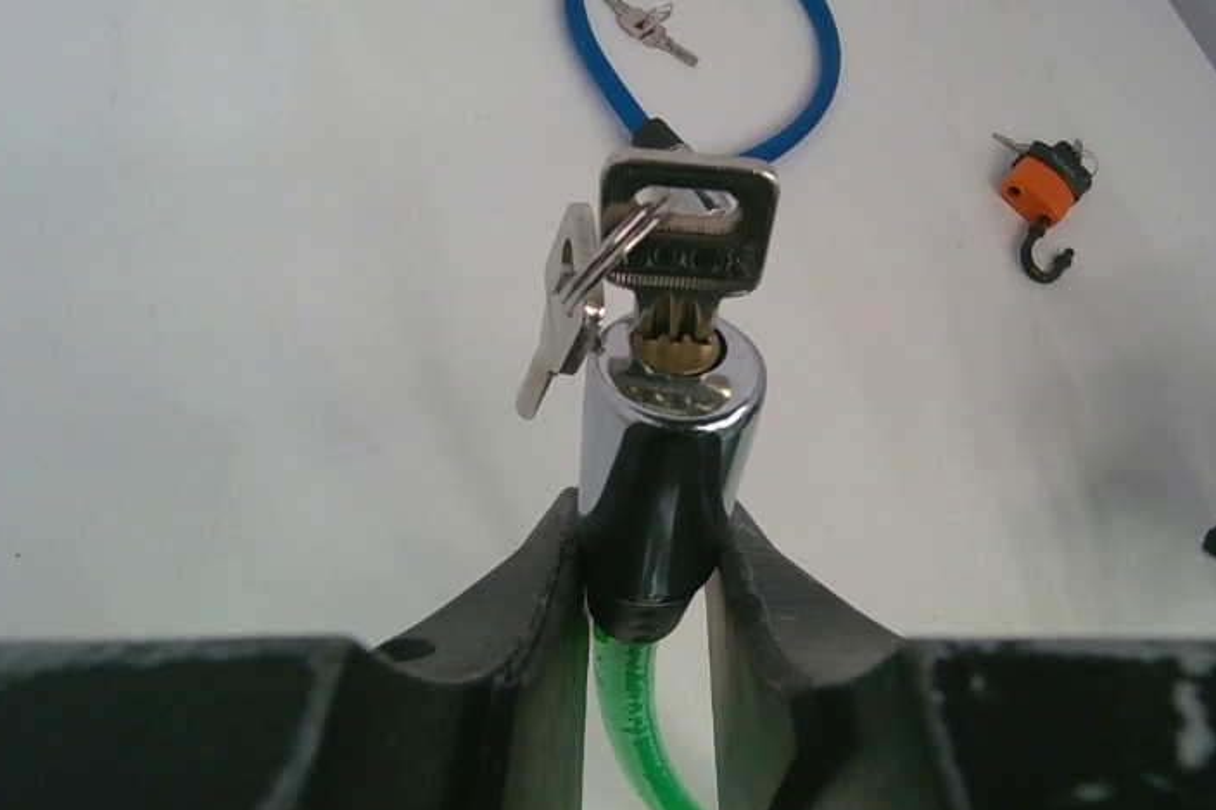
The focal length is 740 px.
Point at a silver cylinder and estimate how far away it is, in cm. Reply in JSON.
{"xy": [669, 430], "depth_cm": 8.7}
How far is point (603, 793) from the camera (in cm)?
26.4
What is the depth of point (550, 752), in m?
0.082
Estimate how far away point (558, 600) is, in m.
0.092
